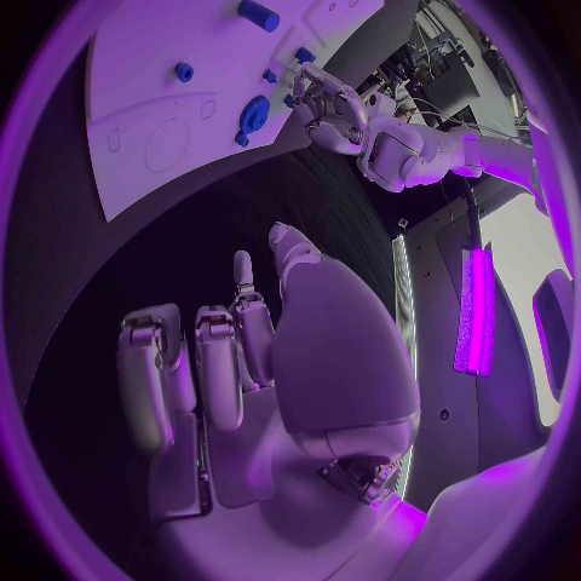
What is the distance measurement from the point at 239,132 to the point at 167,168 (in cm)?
13.9

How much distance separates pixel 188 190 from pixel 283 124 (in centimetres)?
26.0

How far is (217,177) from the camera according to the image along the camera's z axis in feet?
1.044

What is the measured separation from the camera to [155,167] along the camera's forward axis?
146 mm

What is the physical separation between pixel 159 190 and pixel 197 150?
0.080 m

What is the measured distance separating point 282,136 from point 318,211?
66.8cm

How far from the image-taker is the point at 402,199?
2.070 meters

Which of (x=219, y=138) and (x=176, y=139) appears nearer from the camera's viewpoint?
(x=176, y=139)

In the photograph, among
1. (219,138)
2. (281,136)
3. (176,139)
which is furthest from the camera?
(281,136)

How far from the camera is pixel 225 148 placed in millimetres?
244

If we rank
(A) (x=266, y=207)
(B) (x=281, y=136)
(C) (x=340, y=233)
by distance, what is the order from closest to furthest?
1. (B) (x=281, y=136)
2. (A) (x=266, y=207)
3. (C) (x=340, y=233)

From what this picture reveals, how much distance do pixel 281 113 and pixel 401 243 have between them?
2.757 m

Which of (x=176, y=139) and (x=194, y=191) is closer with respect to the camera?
(x=176, y=139)

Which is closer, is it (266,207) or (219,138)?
(219,138)

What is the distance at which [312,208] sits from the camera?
3.235ft

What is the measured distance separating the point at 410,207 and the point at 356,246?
5.927ft

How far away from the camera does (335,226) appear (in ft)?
3.727

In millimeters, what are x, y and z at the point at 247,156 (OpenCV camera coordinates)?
(-97, -271, 353)

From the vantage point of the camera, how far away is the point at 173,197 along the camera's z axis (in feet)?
0.792

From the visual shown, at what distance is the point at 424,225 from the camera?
2.003m

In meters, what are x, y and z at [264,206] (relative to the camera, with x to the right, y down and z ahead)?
(-0.097, -0.303, 0.691)

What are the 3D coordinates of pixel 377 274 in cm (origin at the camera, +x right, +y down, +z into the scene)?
(90.4, -13.3, 147.8)

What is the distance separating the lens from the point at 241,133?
0.235 metres
